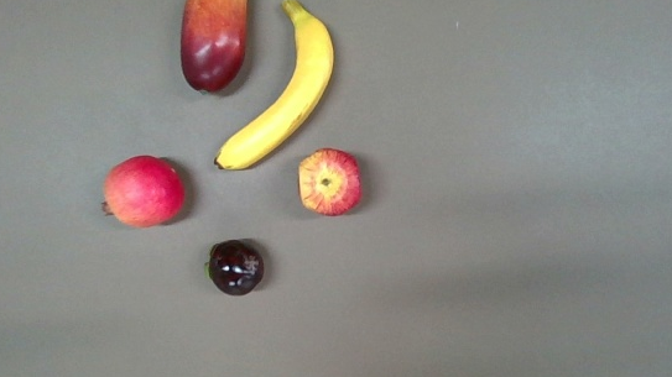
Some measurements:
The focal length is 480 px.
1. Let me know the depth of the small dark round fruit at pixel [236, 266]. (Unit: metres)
Close to 0.510 metres.
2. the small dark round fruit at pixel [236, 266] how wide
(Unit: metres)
Just about 0.061 metres.
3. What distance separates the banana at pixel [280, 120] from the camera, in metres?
Roughly 0.494 metres from the viewpoint.
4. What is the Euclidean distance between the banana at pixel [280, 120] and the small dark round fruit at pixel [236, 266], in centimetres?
15.9 centimetres or so.
